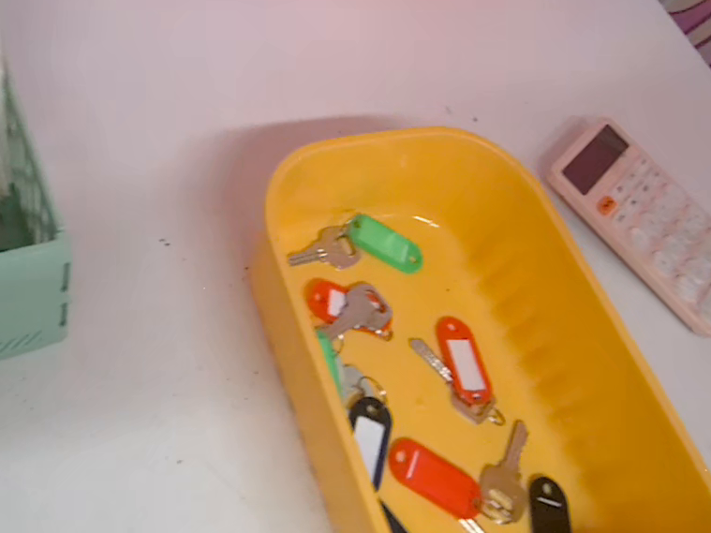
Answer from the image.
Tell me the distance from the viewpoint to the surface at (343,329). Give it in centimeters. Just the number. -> 36.8
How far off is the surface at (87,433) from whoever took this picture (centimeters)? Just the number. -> 27.6
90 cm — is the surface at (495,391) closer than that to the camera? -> Yes.
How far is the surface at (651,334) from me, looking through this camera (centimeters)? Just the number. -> 46.9
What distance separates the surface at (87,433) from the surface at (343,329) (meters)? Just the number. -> 0.153
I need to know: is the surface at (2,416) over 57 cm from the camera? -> No.
